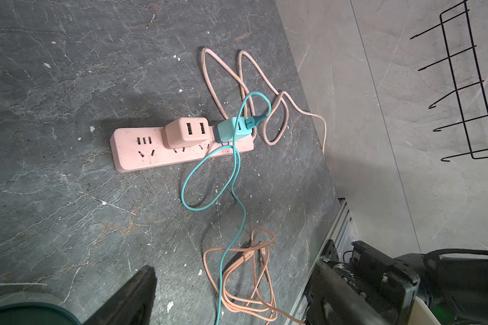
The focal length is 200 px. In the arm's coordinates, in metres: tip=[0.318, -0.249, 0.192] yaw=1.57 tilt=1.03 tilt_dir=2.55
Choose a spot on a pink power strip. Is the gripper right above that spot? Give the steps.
Pink power strip: pixel (140, 151)
Spot straight below the gripper: (127, 255)
Error right in the picture ≈ -0.011 m (measured in the arm's xy plane; from this camera angle, the point appears right of the landing spot)
Error up in the picture ≈ 0.104 m
Picture right, in the arm's axes = (cos(yaw), sin(yaw)) = (cos(1.57), sin(1.57)) = (0.001, 1.000)
Picture up, in the arm's axes = (-sin(yaw), cos(yaw)) = (-1.000, 0.001)
Move = error right · picture right + error up · picture up = -0.011 · (0.001, 1.000) + 0.104 · (-1.000, 0.001) = (-0.104, -0.011) m
Target = tip + move = (0.318, -0.249) + (-0.104, -0.011) = (0.214, -0.260) m
Length of the move = √((-0.104)² + (-0.011)²) = 0.105 m
Lined up (within 0.02 m)? 0.105 ≥ 0.02, so no
